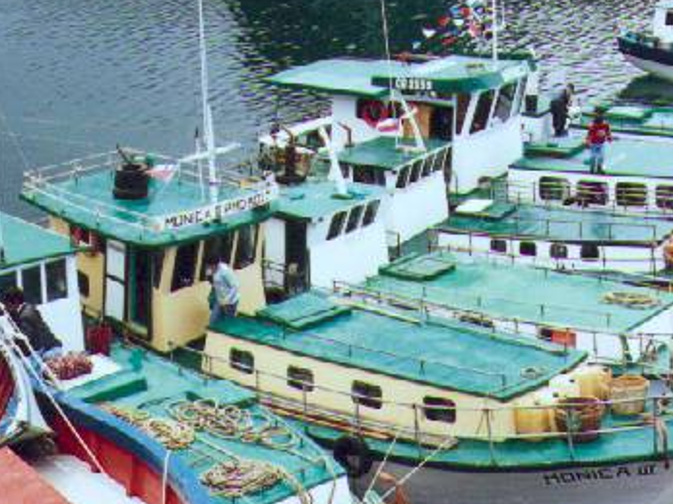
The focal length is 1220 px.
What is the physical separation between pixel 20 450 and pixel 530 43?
47.9m

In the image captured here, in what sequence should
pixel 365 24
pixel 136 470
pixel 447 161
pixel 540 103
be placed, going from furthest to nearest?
pixel 365 24 → pixel 540 103 → pixel 447 161 → pixel 136 470

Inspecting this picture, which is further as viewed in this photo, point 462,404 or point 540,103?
point 540,103

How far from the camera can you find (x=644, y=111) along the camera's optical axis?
39587 millimetres

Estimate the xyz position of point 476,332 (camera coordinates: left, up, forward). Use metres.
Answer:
(-2.58, -1.47, 22.78)

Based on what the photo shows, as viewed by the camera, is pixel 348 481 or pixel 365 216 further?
pixel 365 216

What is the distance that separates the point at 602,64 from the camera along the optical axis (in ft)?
189

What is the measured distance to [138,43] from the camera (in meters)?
63.9

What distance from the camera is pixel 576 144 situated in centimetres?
3432

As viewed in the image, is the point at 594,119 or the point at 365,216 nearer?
the point at 365,216

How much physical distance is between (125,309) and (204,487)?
725 cm

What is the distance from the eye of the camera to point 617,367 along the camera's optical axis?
22.2 meters

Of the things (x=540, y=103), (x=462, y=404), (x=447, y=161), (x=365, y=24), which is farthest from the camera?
(x=365, y=24)

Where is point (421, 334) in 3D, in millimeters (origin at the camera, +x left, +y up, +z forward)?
(-1566, -1503, 22665)

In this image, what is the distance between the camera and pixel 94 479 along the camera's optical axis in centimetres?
1714

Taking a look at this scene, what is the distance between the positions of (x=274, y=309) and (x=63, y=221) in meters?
4.96

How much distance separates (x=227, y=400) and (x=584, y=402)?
19.1 feet

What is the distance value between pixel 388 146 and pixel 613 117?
12444mm

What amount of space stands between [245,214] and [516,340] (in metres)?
5.67

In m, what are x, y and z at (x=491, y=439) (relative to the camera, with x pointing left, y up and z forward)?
(-2.55, -3.06, 20.38)

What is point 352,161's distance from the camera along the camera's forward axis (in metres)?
28.2

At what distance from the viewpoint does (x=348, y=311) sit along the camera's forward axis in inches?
929

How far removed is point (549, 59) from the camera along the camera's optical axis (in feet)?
193
